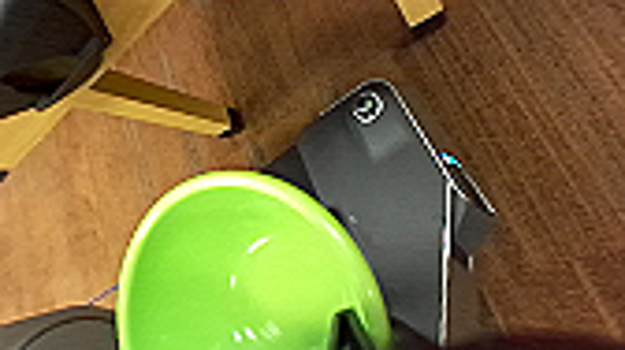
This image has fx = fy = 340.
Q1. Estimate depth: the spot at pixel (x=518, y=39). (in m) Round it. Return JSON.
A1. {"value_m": 0.73}

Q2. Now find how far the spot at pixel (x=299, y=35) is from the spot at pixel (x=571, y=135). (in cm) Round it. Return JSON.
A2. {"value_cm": 75}

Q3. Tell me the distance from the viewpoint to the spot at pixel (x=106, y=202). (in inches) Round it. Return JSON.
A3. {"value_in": 64}

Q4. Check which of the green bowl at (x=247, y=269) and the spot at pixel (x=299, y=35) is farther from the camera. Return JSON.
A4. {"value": "spot at pixel (x=299, y=35)"}

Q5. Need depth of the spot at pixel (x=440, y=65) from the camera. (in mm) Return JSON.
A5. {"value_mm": 806}

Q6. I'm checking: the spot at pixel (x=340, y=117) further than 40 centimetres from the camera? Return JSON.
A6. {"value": true}

